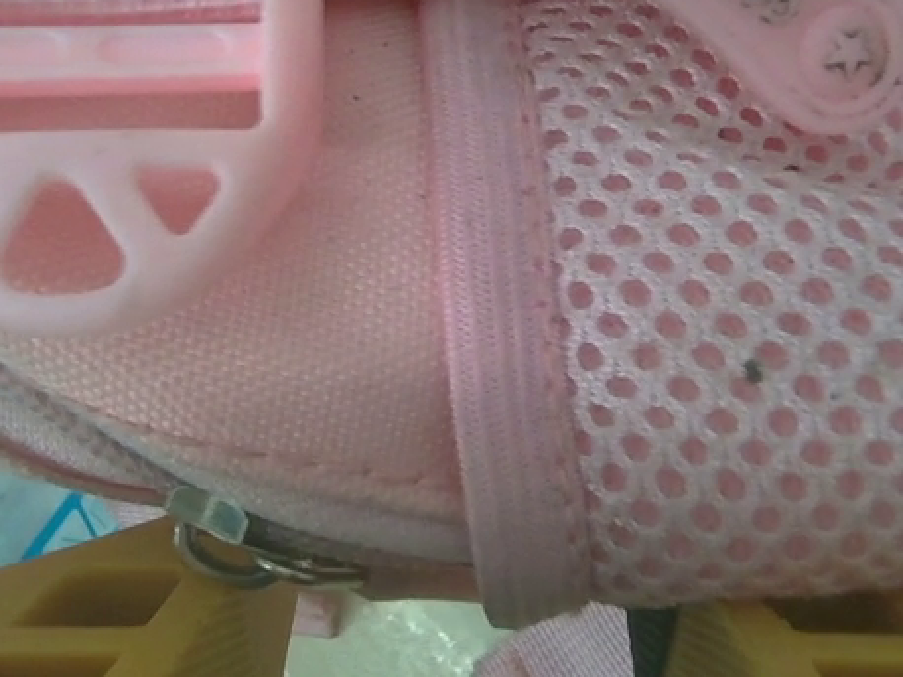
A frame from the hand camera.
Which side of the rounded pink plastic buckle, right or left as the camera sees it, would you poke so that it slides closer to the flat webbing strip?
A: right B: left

B: left

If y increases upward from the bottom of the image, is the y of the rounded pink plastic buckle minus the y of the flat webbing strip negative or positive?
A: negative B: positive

B: positive

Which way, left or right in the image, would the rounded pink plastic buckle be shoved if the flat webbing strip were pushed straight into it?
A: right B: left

B: left

